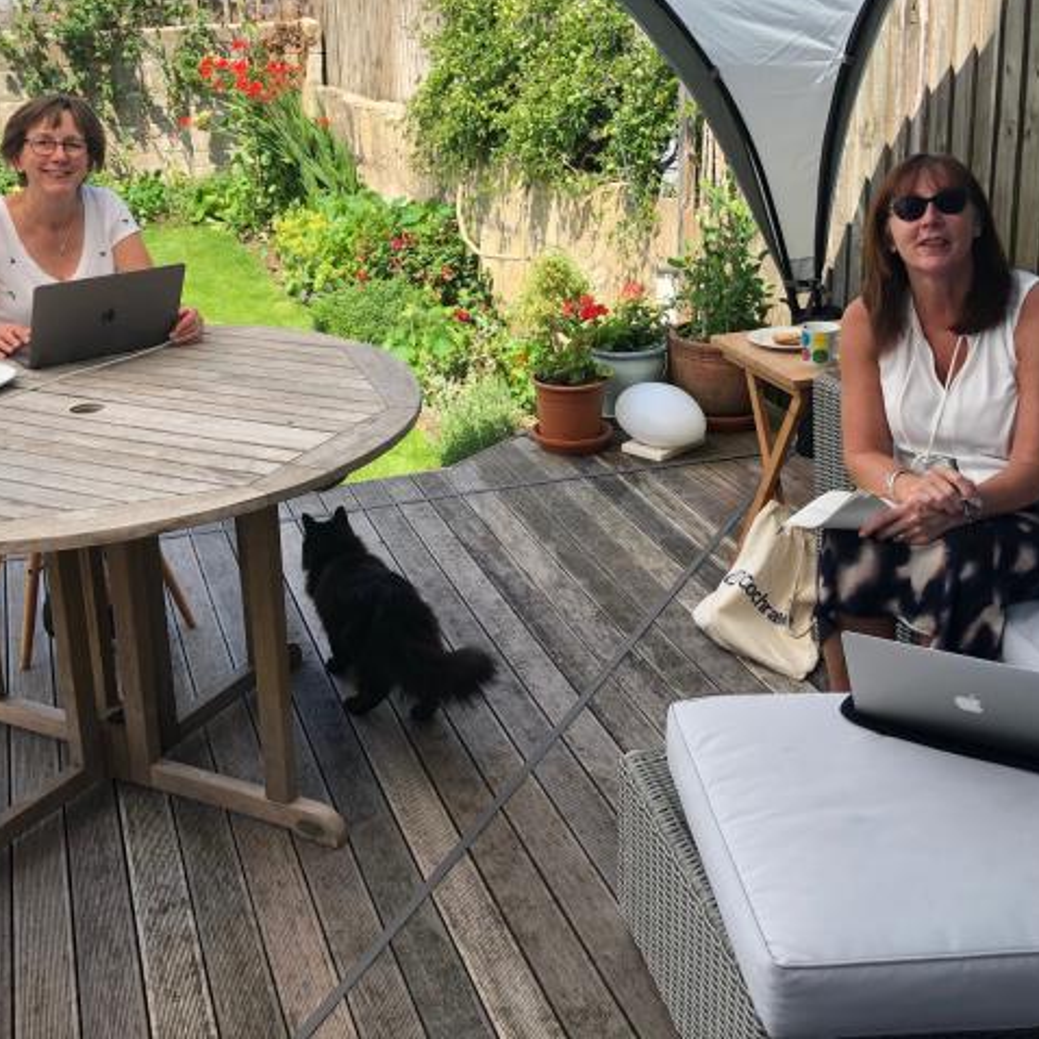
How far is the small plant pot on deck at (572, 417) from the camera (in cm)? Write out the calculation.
Edge pixels: (534, 428), (611, 429)
Real span ≈ 29.8 cm
Span in the image = sqrt((611 - 534)^2 + (429 - 428)^2) = 77 px
Focal length ≈ 1400 px
Depth = focal length * real span / span in the image = 1400 * 29.8 / 77 = 541.8 cm
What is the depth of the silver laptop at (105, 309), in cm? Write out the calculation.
Edge pixels: (29, 330), (181, 304)
Real span ≈ 37.6 cm
Span in the image = sqrt((181 - 29)^2 + (330 - 304)^2) = 154 px
Depth = focal length * real span / span in the image = 1400 * 37.6 / 154 = 341.8 cm
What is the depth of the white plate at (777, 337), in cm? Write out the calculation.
Edge pixels: (747, 339), (801, 340)
Real span ≈ 17.1 cm
Span in the image = sqrt((801 - 747)^2 + (340 - 339)^2) = 54 px
Depth = focal length * real span / span in the image = 1400 * 17.1 / 54 = 443.3 cm
